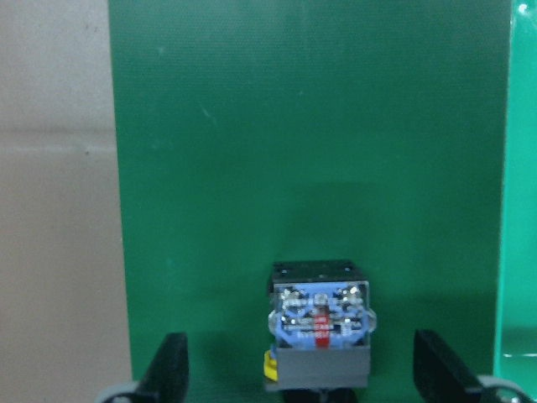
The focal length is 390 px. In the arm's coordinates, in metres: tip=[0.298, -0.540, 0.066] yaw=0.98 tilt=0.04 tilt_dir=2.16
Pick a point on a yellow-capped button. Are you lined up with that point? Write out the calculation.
Yellow-capped button: at (270, 366)
Spot straight below the gripper: (298, 342)
Error right in the image ≈ -0.012 m
Error up in the image ≈ -0.004 m
Image right, in the arm's axes = (cos(yaw), sin(yaw)) = (cos(0.98), sin(0.98)) = (0.557, 0.830)
Image up, in the arm's axes = (-sin(yaw), cos(yaw)) = (-0.830, 0.557)
Move = error right × image right + error up × image up = -0.012 × (0.557, 0.830) + (-0.004) × (-0.830, 0.557) = (-0.003, -0.012) m
Target = tip + move = (0.298, -0.540) + (-0.003, -0.012) = (0.295, -0.552) m
Length of the move = √((-0.003)² + (-0.012)²) = 0.012 m
Lined up (within 0.02 m)? 0.012 < 0.02, so yes
